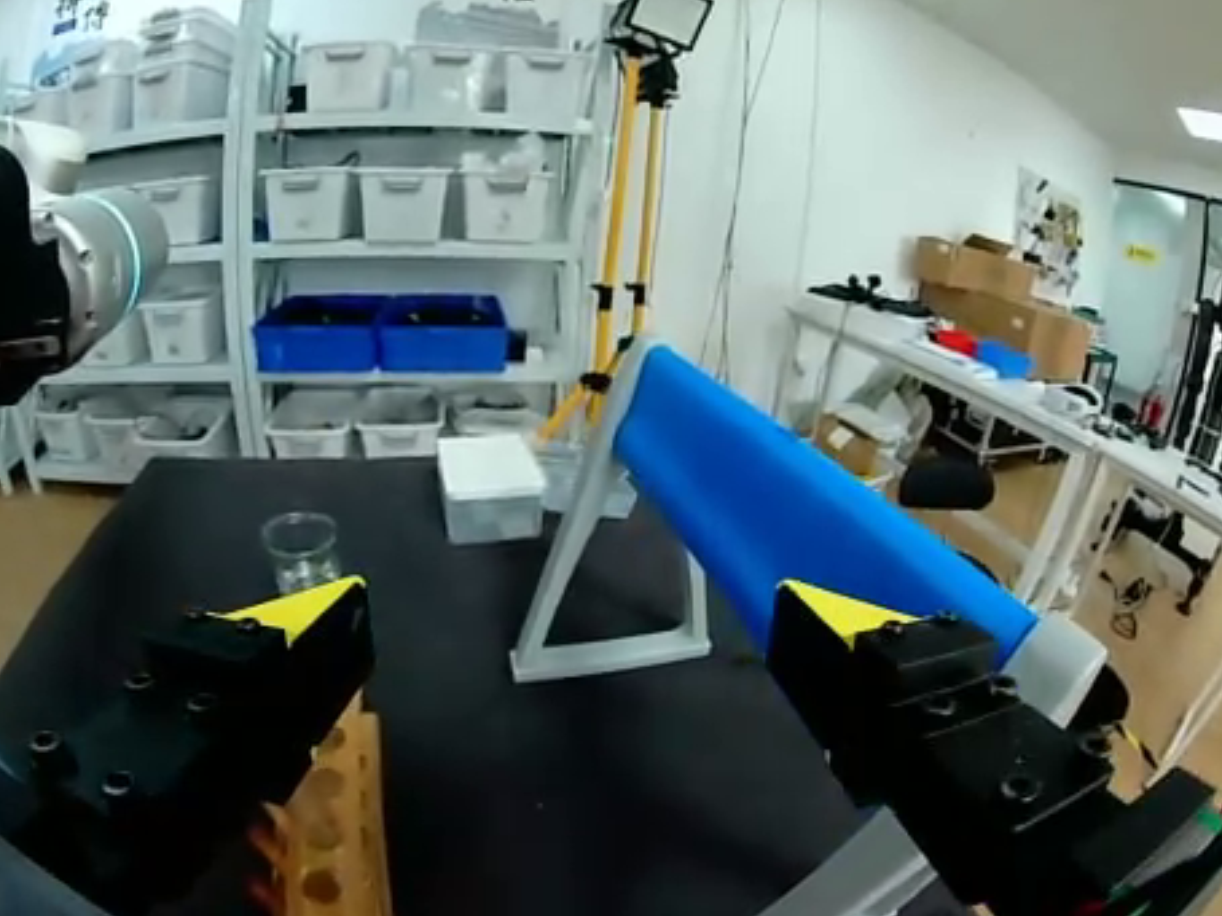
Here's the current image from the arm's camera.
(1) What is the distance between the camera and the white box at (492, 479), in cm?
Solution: 58.5
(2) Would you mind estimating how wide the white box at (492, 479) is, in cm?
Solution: 10.8
